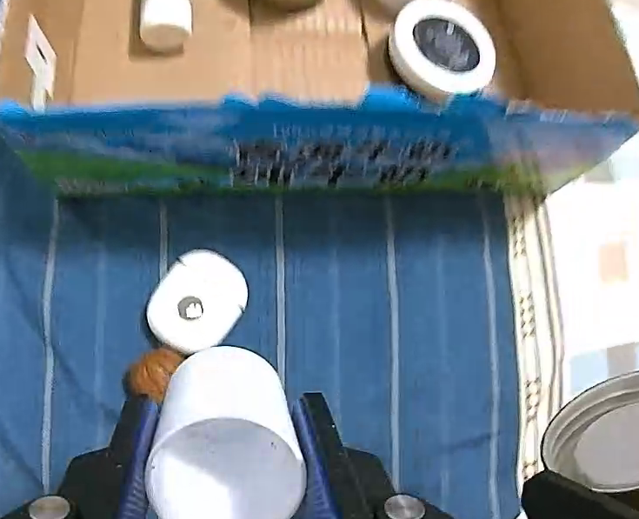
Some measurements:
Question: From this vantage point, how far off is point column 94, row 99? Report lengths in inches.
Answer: 12

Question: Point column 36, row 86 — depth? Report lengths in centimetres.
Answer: 24

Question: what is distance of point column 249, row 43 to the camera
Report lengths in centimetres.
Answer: 32

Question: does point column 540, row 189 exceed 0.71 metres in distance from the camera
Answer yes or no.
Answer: no

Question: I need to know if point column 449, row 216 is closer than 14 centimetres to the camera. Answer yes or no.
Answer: no

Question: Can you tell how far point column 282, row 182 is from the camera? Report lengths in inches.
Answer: 11

